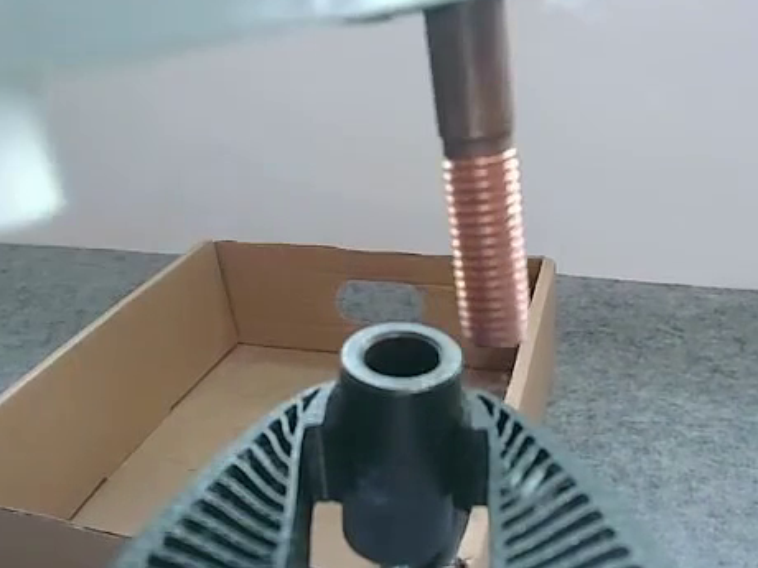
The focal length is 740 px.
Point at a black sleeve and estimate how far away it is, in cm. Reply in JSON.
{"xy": [399, 433], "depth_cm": 10.7}
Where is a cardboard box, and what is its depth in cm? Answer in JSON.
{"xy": [145, 399], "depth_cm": 34.2}
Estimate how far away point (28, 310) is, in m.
0.477
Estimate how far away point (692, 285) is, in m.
0.457
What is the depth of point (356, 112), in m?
0.459
